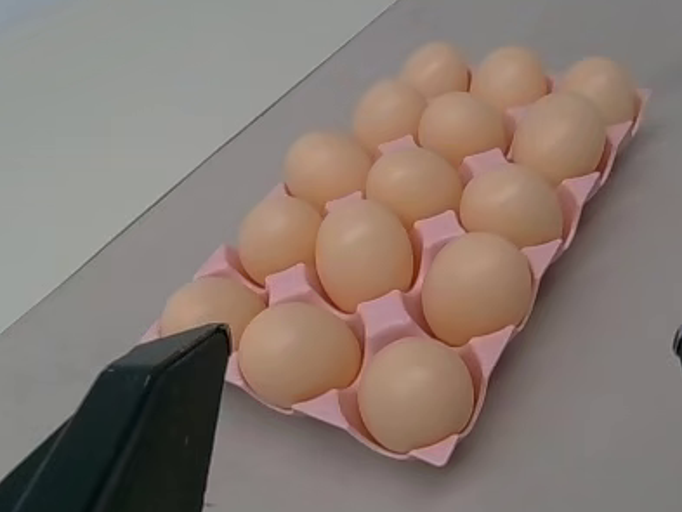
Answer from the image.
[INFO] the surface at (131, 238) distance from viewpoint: 15 inches
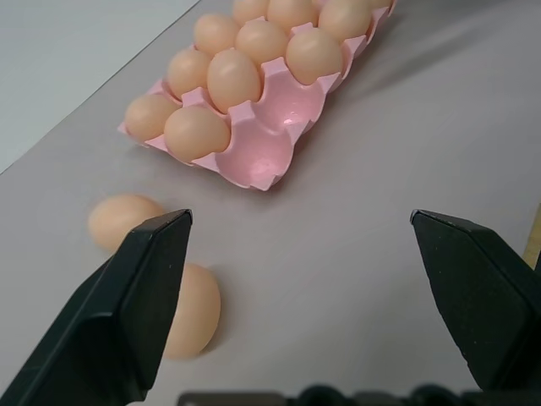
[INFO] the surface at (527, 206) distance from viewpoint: 8 inches
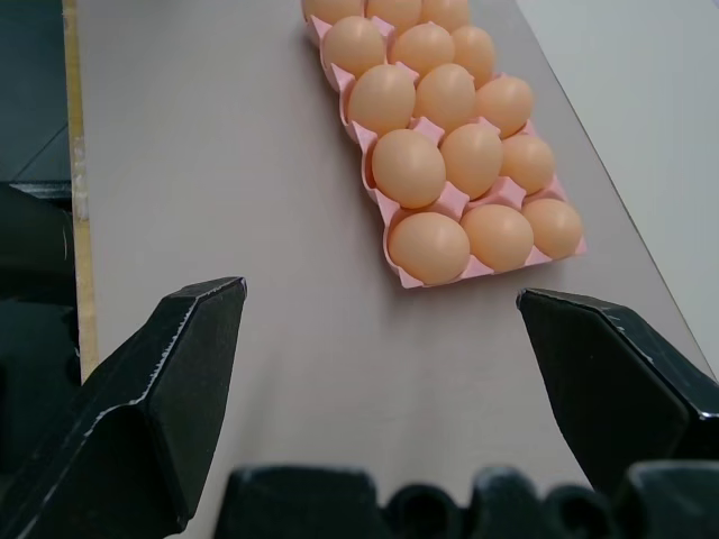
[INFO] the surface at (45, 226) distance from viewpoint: 17 inches
